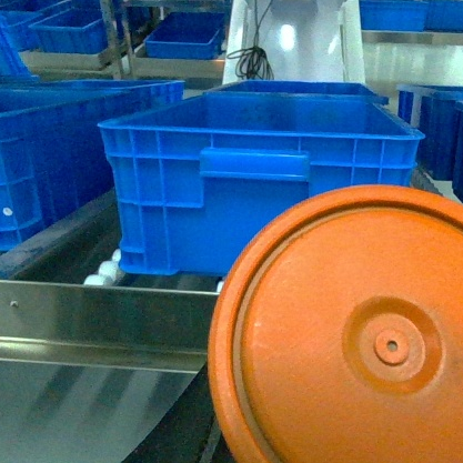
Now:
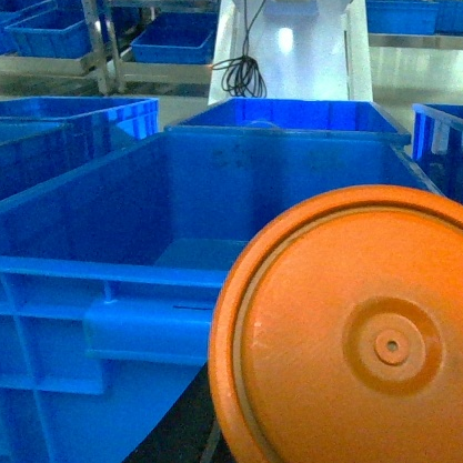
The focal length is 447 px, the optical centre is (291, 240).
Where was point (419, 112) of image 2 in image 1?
[401, 90]
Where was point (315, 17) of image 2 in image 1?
[315, 13]
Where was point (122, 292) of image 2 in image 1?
[219, 145]
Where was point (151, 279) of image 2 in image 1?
[236, 132]
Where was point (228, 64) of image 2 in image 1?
[240, 54]
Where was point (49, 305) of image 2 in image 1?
[178, 153]
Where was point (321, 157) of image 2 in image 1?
[321, 113]
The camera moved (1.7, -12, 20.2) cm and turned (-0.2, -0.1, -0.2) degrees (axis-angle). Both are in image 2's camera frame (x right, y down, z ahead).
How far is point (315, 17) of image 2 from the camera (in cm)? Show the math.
Match in image 1: (315, 13)
Lens distortion: small
Without the rotation = (315, 13) rotated by (0.2, 0.1, 0.2) degrees = (317, 11)
Shift in y = 11 − 17 = -6 px, too small to triangulate
Estimated depth ≈ 121.1 cm
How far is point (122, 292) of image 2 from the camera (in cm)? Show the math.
Match in image 1: (219, 145)
Lens distortion: small
Without the rotation = (219, 145) rotated by (0.2, 0.1, 0.2) degrees = (220, 143)
Shift in y = 143 − 292 = -149 px
Pixels from centre = 143 − 240 = -97 px
Depth = (focal length × move down − pixels from centre × move ahead) / shift = (447 × (-12) − (-97) × 20.2) / (-149) = (-5364 − (-1959.4)) / (-149) = -3404.6 / (-149) = 22.8 cm
